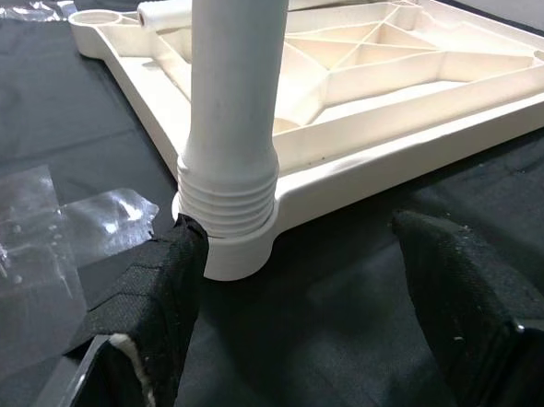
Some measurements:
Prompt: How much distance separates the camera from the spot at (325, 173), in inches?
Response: 7.1 inches

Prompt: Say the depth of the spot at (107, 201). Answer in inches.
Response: 8.0 inches

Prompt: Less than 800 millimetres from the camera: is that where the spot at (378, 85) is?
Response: Yes

